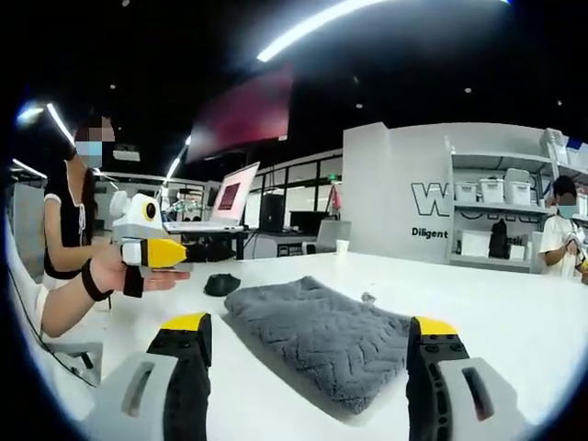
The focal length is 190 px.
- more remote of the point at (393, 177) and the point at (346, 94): The point at (393, 177).
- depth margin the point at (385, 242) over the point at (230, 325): 2.37 meters.
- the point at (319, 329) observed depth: 0.18 meters.
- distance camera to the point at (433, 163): 2.15 meters.
